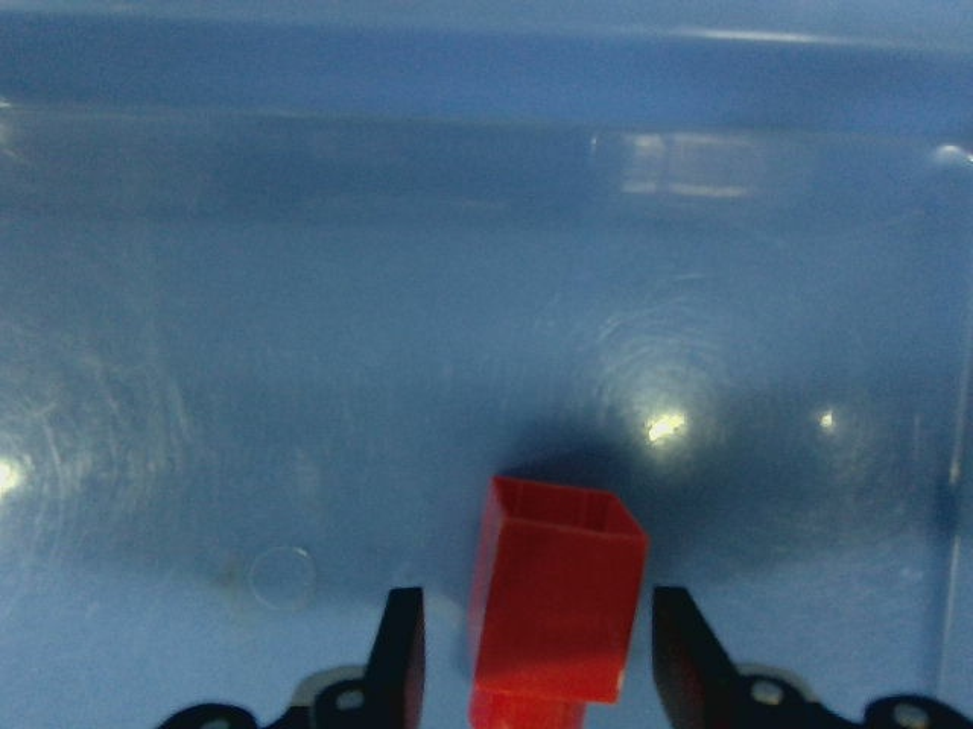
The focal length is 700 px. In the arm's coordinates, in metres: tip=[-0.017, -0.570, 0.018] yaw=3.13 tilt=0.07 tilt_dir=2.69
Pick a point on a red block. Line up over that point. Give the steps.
Red block: at (563, 547)
Where the gripper would land: (545, 619)
Gap right in the picture ≈ 0.002 m
Gap up in the picture ≈ 0.023 m
Picture right, in the arm's axes = (cos(yaw), sin(yaw)) = (cos(3.13), sin(3.13)) = (-1.000, 0.012)
Picture up, in the arm's axes = (-sin(yaw), cos(yaw)) = (-0.012, -1.000)
Move = gap right * picture right + gap up * picture up = 0.002 * (-1.000, 0.012) + 0.023 * (-0.012, -1.000) = (-0.002, -0.023) m
Target = tip + move = (-0.017, -0.570) + (-0.002, -0.023) = (-0.019, -0.593) m
Distance to move = sqrt((-0.002)^2 + (-0.023)^2) = 0.023 m
Lined up before the move (within 0.02 m)? 0.023 >= 0.02, so no
